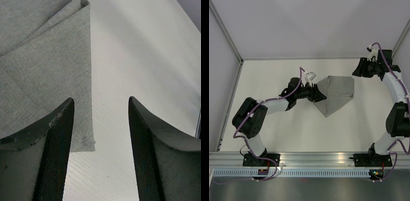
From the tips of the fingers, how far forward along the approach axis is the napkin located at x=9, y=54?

approximately 94 mm

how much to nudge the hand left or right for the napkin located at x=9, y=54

107 mm left

